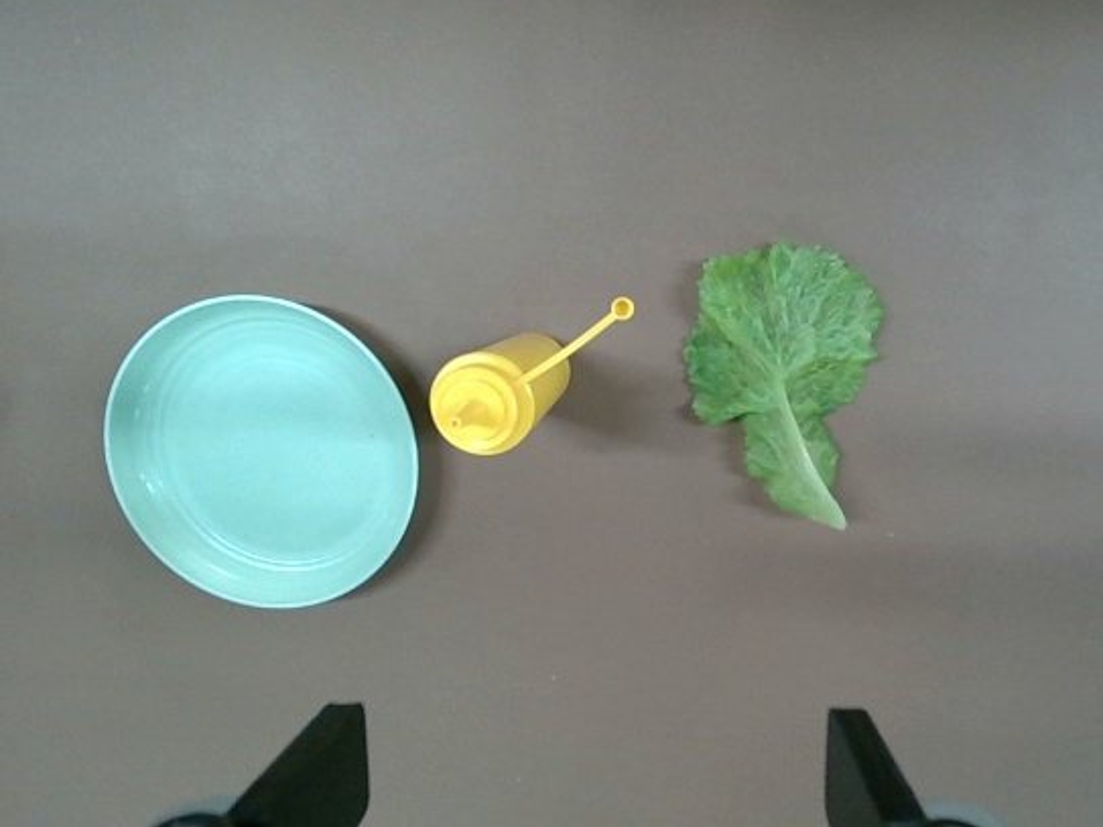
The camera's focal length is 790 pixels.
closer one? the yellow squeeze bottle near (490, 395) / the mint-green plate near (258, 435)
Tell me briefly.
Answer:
Closer: the yellow squeeze bottle
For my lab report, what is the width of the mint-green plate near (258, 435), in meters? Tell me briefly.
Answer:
About 0.195 metres across.
